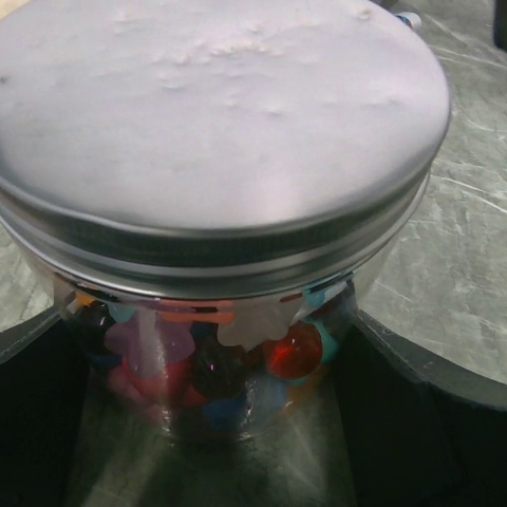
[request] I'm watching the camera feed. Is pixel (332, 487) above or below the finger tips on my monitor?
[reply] Below.
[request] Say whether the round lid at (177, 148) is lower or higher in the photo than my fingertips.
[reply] Higher.
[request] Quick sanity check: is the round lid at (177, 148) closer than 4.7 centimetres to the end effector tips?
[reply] No.
